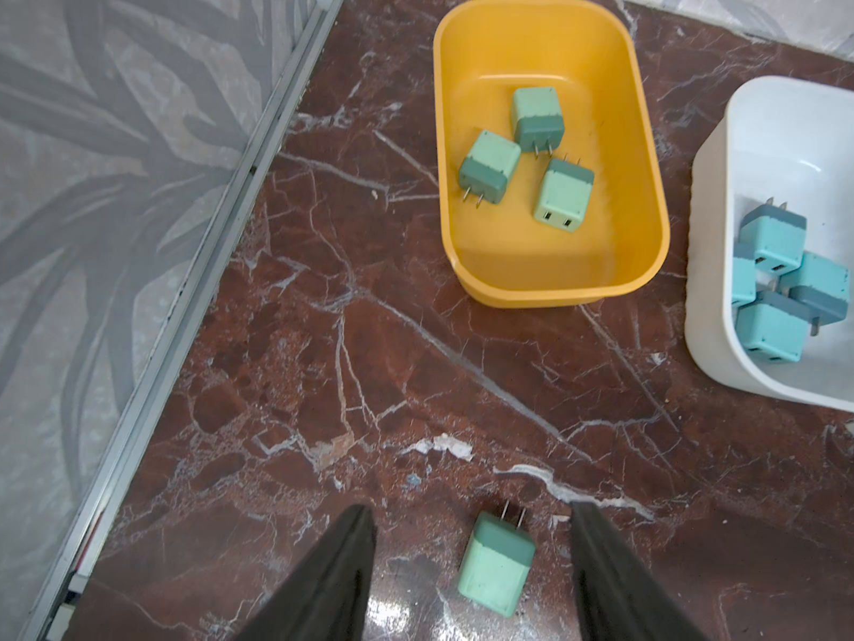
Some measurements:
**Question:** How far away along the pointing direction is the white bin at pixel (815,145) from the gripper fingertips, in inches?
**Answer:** Around 11.9 inches

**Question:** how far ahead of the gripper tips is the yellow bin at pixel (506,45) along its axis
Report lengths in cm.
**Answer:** Around 33.5 centimeters

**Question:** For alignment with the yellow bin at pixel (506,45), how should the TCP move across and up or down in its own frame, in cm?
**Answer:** Right 3.3 centimeters / up 14.8 centimeters

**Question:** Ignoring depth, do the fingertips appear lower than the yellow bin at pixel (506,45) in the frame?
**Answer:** Yes

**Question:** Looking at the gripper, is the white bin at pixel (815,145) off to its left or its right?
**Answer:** Right

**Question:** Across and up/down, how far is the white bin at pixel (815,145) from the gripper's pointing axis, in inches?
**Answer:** Right 12.6 inches / up 2.8 inches

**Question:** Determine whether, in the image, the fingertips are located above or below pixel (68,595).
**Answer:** Above

